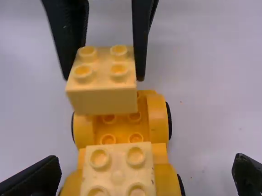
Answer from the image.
Measure how far the seated block at [117, 174] is from the gripper's fingertips.
Answer:
About 2.3cm.
